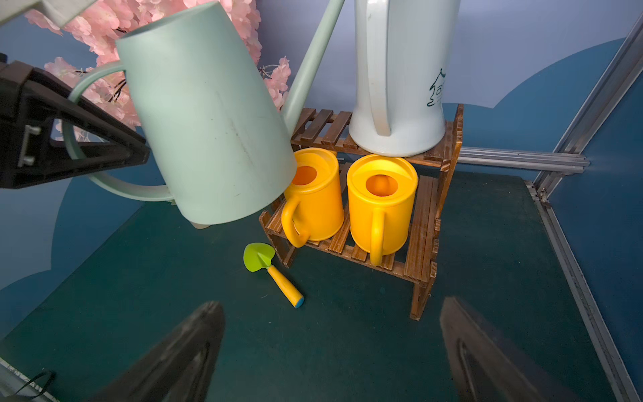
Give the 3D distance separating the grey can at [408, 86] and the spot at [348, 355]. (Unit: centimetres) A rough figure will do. 42
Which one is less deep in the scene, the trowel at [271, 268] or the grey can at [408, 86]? grey can
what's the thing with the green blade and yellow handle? a small toy trowel
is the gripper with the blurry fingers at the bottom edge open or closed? It's open, with its fingers spread well apart.
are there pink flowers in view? yes, at the upper left
